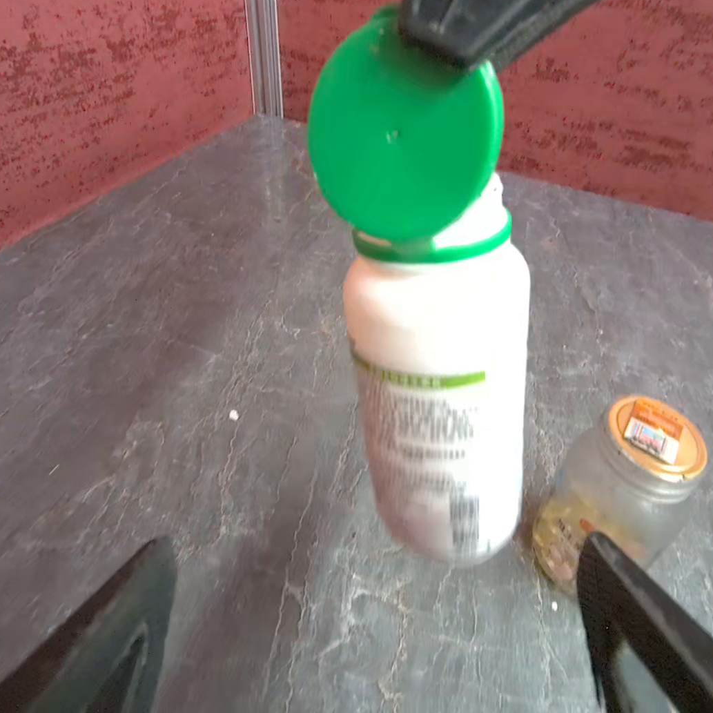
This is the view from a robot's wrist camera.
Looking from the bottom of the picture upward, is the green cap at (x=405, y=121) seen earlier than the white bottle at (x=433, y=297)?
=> no
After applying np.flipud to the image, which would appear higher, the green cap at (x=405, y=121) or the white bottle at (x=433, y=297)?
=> the white bottle
